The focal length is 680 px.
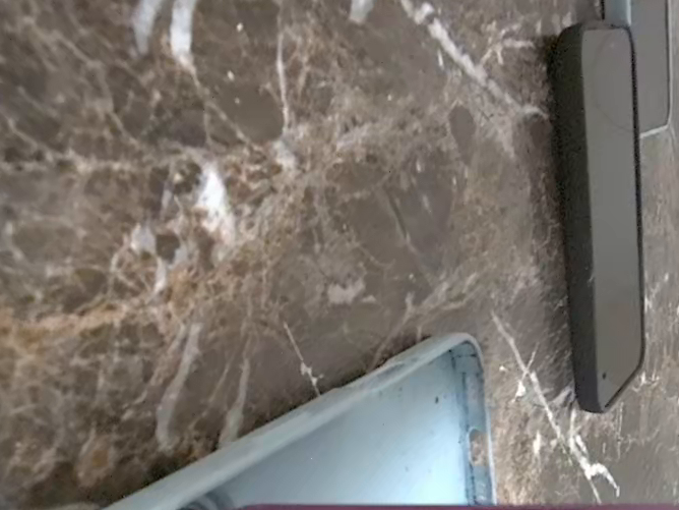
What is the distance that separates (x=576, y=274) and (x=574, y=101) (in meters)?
0.06

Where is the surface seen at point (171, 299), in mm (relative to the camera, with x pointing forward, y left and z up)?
(126, 32, -8)

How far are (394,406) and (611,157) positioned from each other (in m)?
0.18

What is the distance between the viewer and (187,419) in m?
0.13

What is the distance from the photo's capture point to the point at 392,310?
189 mm

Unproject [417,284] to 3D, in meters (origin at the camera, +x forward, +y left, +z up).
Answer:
(0.201, -0.021, -0.009)

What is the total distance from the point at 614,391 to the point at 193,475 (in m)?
0.25

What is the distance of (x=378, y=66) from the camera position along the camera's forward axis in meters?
0.19

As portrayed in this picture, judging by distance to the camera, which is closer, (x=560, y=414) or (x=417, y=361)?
(x=417, y=361)

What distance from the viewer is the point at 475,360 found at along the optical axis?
21.1 centimetres

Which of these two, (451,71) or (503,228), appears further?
(503,228)

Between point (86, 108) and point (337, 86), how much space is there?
0.07 m

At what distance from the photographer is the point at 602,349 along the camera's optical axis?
30.5 centimetres

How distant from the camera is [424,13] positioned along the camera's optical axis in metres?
0.21

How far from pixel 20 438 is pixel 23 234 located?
0.03 m

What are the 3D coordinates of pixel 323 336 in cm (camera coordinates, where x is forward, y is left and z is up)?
(16.4, 0.4, -1.9)

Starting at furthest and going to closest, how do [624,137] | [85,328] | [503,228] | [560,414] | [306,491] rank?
1. [624,137]
2. [560,414]
3. [503,228]
4. [306,491]
5. [85,328]

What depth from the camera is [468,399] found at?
21.7 centimetres

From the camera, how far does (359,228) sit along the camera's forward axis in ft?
0.59

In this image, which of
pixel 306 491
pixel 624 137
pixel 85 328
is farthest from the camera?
pixel 624 137

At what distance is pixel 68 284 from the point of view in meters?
0.11

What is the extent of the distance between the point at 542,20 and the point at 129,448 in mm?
235

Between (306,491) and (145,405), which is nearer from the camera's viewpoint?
(145,405)
